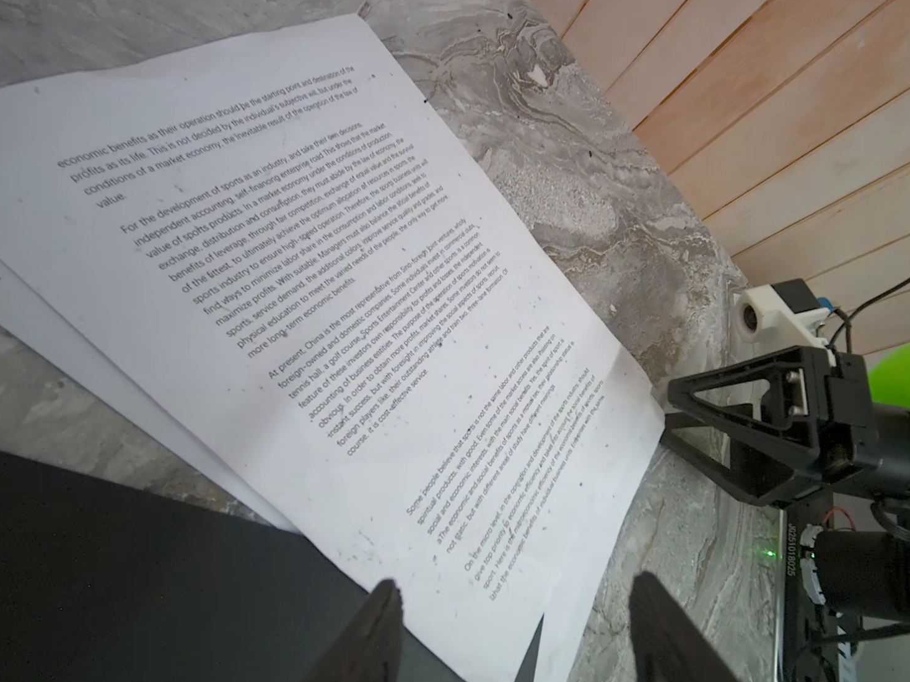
How far ahead, along the approach direction, is the files at column 319, row 300 from the gripper fingers?
Options: 0.18 metres | 0.13 metres | 0.26 metres
0.13 metres
Is the files at column 319, row 300 left or right of the robot hand?
Options: right | left
left
need the TCP aimed at the files at column 319, row 300, camera frame up or down?
Options: down | up
up
